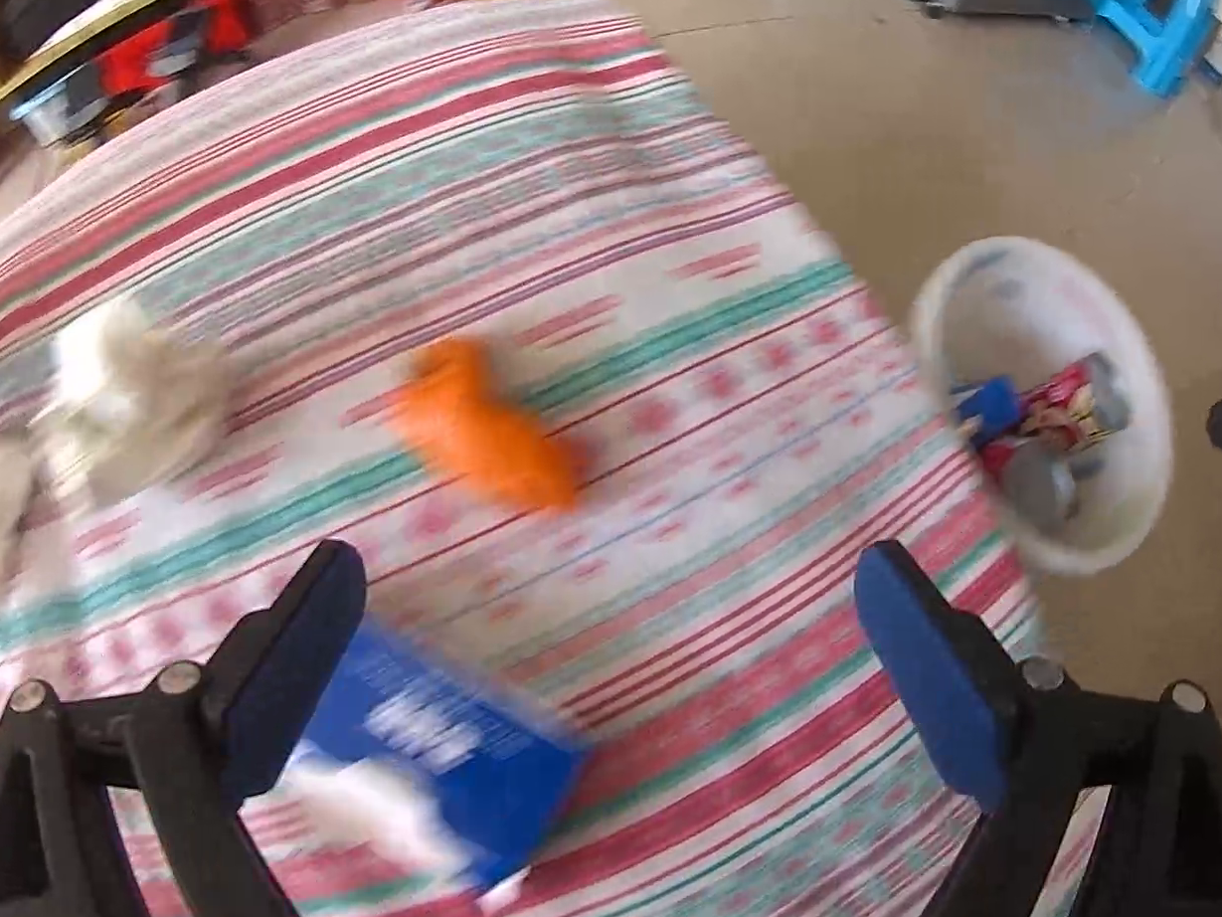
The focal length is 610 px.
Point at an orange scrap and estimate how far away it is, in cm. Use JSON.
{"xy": [494, 438], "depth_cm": 18.6}
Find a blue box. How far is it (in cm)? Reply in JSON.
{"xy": [445, 758], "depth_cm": 14.3}
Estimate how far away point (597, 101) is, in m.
0.291
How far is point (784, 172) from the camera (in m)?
0.718
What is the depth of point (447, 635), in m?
0.178
